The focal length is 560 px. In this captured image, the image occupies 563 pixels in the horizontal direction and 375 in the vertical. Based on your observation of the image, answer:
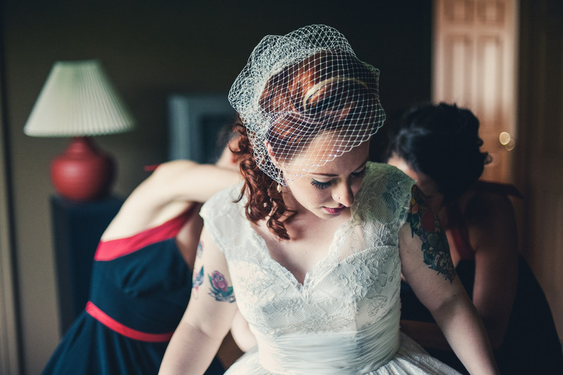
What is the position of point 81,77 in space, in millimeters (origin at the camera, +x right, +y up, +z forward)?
(-1002, 550, 2814)

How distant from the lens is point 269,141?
1175 mm

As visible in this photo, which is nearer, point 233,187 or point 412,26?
point 233,187

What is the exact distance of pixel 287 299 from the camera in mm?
1241

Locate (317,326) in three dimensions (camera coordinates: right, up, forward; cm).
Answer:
(8, -31, 126)

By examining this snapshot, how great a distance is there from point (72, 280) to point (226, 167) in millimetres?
1383

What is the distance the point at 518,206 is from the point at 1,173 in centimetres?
334

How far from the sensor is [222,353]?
198 cm

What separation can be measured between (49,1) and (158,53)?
65 cm

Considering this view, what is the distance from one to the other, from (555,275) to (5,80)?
352 cm

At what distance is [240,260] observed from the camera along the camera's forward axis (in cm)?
128

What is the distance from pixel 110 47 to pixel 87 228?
113 centimetres

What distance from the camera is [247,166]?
4.13ft

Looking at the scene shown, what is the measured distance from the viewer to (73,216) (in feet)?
8.96

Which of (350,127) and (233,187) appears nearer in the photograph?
(350,127)

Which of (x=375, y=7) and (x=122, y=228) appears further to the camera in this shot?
(x=375, y=7)

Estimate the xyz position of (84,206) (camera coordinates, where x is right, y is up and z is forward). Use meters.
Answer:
(-1.00, -0.09, 2.84)

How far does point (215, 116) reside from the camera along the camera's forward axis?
3.33 meters

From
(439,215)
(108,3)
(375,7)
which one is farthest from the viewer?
(375,7)

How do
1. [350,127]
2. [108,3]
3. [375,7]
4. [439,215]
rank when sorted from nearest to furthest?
1. [350,127]
2. [439,215]
3. [108,3]
4. [375,7]

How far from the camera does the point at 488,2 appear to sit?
396cm

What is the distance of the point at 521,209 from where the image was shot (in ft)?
13.0

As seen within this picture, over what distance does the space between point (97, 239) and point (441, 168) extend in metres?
1.82
